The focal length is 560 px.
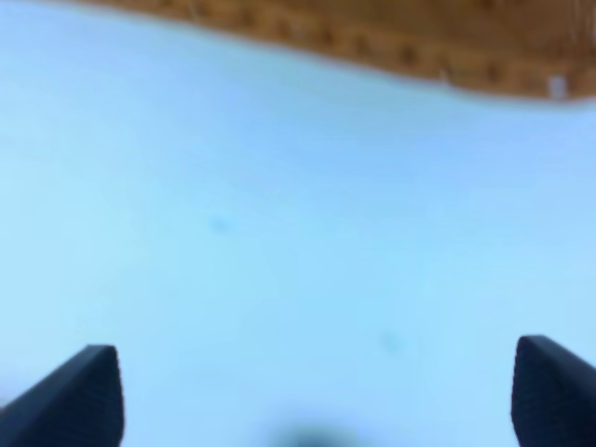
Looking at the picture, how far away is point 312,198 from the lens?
260 millimetres

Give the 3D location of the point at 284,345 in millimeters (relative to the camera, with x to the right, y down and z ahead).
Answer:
(-6, 59, 282)

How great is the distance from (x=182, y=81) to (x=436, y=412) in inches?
8.09

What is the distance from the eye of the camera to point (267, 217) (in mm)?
263

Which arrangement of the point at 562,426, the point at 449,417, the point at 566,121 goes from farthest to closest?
1. the point at 449,417
2. the point at 566,121
3. the point at 562,426

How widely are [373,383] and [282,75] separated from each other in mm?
158

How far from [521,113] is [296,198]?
4.17 inches

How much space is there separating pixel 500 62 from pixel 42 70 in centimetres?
18.8

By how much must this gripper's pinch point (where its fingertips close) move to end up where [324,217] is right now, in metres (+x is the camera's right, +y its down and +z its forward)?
(0.009, -0.035, 0.143)

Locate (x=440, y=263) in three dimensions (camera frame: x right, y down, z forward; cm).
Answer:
(6.9, 1.7, 26.9)

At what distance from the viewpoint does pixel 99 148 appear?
9.99 inches

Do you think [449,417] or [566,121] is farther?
[449,417]

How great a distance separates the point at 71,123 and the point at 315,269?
0.13 metres

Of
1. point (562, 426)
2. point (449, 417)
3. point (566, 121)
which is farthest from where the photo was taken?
point (449, 417)

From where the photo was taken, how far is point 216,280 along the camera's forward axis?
0.892 ft

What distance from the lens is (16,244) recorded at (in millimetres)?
267

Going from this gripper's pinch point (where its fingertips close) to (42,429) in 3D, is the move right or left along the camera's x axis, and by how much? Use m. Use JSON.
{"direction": "left", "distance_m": 0.044}

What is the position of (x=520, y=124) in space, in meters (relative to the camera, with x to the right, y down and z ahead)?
(0.099, -0.046, 0.250)

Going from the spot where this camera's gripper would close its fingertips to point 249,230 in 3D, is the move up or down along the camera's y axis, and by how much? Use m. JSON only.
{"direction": "up", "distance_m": 0.029}

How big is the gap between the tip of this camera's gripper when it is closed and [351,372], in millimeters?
174

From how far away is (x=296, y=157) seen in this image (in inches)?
10.03

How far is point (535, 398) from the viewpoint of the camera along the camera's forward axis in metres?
0.11

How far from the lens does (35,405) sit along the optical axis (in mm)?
92

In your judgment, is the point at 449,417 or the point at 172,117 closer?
the point at 172,117

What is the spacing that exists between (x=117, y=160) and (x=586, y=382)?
214mm

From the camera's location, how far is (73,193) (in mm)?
259
